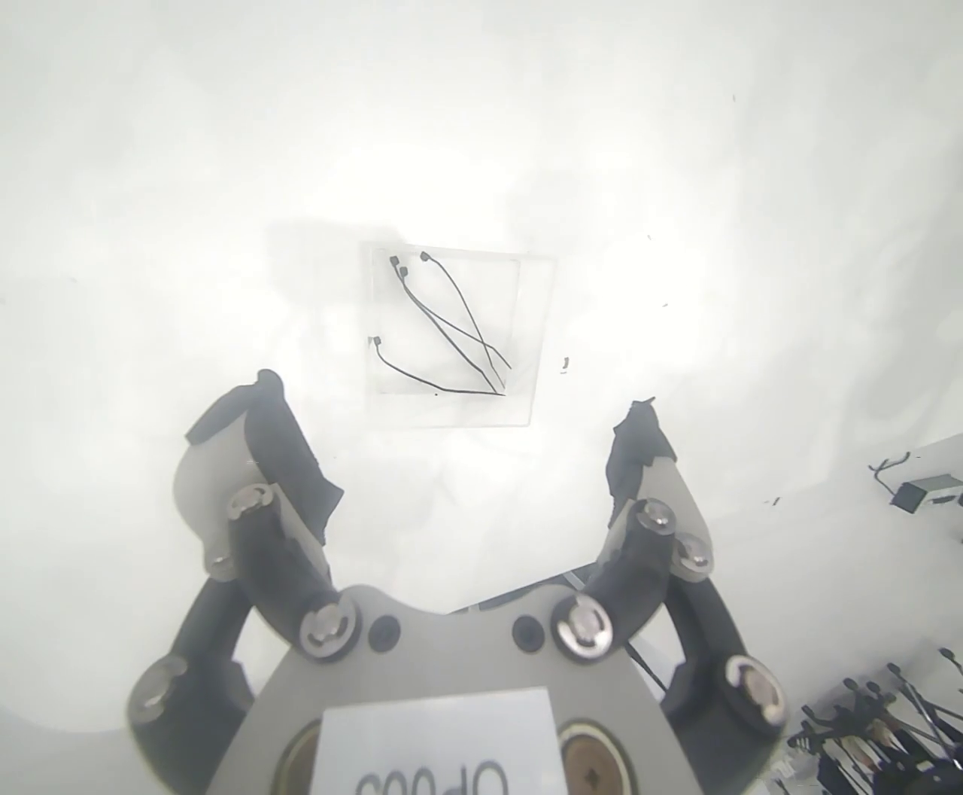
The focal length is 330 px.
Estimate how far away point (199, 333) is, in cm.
18.3
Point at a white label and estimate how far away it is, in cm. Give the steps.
Position in the image: (490, 744)
Edge pixels: (319, 741), (557, 741)
Size in pixels = 557 - 319 = 238 px
True size: about 3.3 cm
Depth = focal length * true size / size in pixels = 330 * 3.3 / 238 = 4.6 cm
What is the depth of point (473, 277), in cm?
19.8
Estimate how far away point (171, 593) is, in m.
0.242
